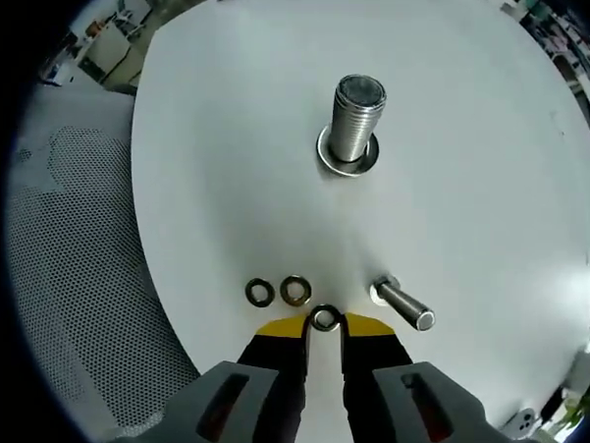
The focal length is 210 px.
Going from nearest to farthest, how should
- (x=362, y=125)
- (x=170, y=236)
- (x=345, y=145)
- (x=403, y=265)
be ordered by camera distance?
(x=362, y=125), (x=345, y=145), (x=403, y=265), (x=170, y=236)

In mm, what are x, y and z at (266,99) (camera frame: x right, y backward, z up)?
(-24, -138, 92)

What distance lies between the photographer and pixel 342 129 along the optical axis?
0.270 feet

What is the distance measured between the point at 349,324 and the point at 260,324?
0.214ft

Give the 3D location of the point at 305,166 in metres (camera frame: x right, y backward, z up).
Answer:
(0.007, -0.130, 0.035)

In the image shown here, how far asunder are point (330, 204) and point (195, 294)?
0.374 ft

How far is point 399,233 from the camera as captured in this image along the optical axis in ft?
0.392

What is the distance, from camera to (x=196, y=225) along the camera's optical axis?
0.448 feet

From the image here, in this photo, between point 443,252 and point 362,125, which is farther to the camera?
point 443,252

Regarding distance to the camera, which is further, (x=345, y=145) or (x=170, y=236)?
(x=170, y=236)

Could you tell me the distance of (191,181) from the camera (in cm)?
14.0

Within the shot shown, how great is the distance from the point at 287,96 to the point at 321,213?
9.2 cm

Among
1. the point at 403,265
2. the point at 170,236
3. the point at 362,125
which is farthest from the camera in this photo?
the point at 170,236

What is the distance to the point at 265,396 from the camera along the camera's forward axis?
4.2 centimetres

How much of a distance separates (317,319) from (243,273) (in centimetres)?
5.6

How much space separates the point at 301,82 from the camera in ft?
0.447

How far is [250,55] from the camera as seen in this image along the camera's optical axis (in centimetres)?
14.6

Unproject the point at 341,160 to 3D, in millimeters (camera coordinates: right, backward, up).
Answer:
(25, -111, 34)

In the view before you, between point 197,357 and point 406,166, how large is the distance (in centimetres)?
21.5

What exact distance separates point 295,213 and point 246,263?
1.77 inches

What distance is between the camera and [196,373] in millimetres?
140

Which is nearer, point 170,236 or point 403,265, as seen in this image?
point 403,265

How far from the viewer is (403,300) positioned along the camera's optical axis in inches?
2.94
